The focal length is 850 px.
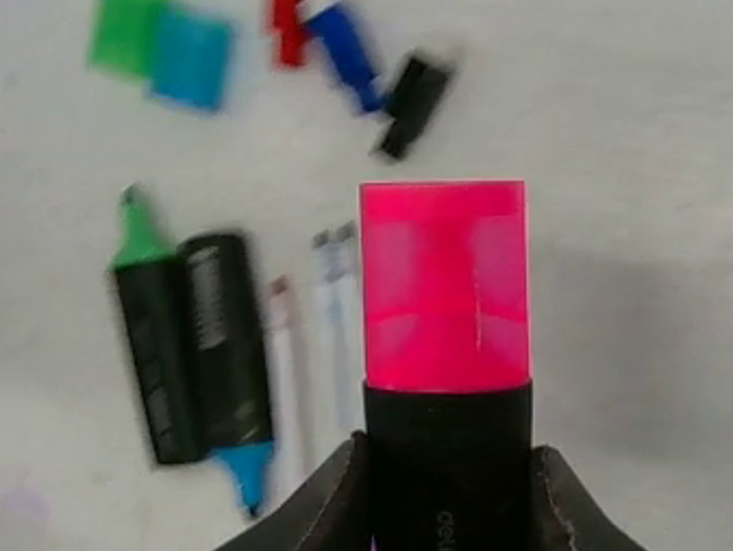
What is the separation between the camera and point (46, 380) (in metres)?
0.352

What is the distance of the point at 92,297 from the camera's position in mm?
341

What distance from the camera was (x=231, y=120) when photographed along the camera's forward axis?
31.3 centimetres

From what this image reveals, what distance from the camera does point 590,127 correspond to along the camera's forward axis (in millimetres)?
254

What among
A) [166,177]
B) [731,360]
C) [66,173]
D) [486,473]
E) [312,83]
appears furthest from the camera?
[66,173]

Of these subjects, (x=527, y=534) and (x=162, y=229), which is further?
(x=162, y=229)

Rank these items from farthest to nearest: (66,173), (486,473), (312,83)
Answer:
(66,173) > (312,83) > (486,473)

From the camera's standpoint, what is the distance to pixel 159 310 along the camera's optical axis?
0.308m

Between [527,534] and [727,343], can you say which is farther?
[727,343]

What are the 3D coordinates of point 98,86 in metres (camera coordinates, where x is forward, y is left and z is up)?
(0.339, 0.097, 0.068)

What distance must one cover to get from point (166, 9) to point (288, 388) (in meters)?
0.135

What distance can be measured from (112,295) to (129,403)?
0.041 metres

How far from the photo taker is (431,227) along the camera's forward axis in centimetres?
13.0

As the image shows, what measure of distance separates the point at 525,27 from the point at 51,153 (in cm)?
19.0

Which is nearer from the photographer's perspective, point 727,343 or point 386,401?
point 386,401

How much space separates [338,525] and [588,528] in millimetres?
32

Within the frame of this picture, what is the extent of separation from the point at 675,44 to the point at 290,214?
13.6 centimetres

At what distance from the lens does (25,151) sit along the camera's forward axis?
1.168ft

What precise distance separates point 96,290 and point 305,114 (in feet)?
0.358

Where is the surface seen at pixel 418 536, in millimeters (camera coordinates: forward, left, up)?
(134, -8, -42)

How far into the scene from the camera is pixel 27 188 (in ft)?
1.167

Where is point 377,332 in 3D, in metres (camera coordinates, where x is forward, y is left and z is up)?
(0.136, -0.002, -0.009)

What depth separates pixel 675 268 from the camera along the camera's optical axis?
0.242 metres
